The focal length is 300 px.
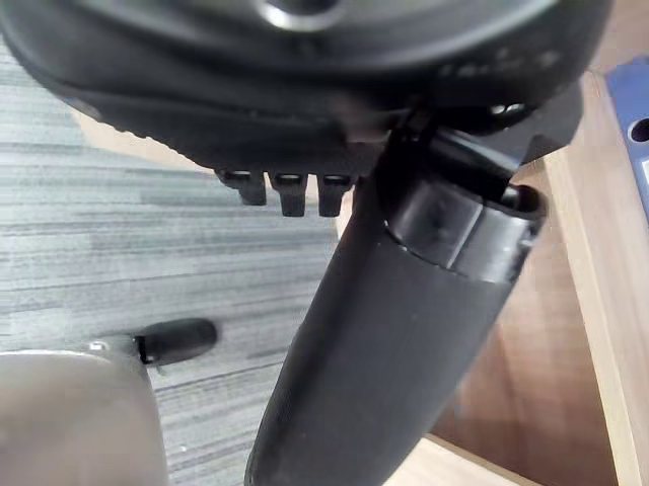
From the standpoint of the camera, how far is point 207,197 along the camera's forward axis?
1.918ft

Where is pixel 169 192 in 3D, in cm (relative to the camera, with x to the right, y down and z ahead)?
(-30.6, -12.1, 56.0)

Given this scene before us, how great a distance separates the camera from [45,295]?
463 mm

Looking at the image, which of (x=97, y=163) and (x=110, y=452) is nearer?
(x=110, y=452)

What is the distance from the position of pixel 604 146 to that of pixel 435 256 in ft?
1.251

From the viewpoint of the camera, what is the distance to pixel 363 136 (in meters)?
0.059

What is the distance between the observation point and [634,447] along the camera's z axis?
0.787 ft

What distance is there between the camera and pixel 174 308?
1.740ft

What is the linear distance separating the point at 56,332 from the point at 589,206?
700 millimetres

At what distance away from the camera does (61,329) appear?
0.464 m

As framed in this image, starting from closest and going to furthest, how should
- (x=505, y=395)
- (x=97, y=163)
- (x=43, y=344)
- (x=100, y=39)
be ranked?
1. (x=100, y=39)
2. (x=43, y=344)
3. (x=97, y=163)
4. (x=505, y=395)

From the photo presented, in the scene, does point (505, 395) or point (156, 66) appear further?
point (505, 395)

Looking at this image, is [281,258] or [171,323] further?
[281,258]

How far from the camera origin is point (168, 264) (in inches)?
21.19

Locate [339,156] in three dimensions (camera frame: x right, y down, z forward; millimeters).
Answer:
(1, -24, 72)

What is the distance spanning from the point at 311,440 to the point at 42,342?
59.0cm

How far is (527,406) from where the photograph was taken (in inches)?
26.41

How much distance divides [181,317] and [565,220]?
0.561 meters

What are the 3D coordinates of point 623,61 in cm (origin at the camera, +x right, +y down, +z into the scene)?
(30.1, -20.7, 31.0)

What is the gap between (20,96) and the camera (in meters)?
0.493

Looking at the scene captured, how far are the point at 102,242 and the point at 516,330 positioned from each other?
0.833 metres

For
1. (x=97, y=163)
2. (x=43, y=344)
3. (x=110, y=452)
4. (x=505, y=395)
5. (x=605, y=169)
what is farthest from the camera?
(x=505, y=395)

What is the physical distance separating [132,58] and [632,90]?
1.516 ft
